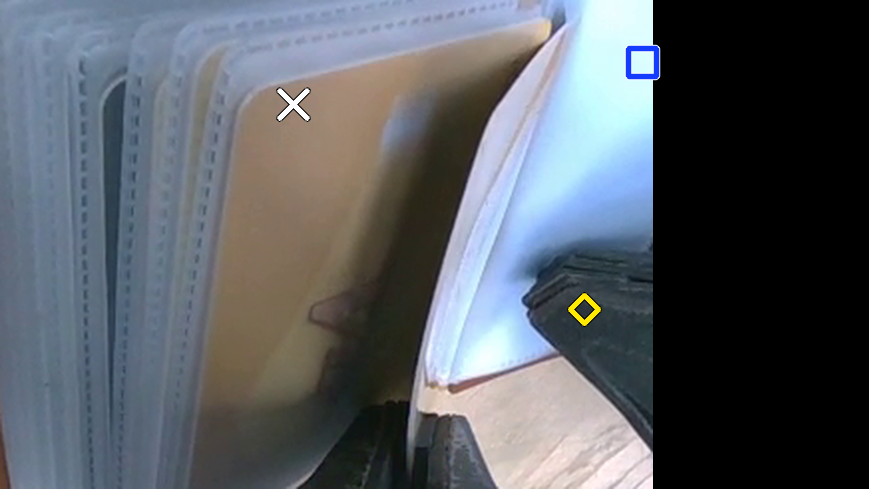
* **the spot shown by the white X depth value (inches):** 3
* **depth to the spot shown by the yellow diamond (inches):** 6
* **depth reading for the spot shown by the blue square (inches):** 6
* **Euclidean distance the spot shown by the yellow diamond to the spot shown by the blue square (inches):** 2
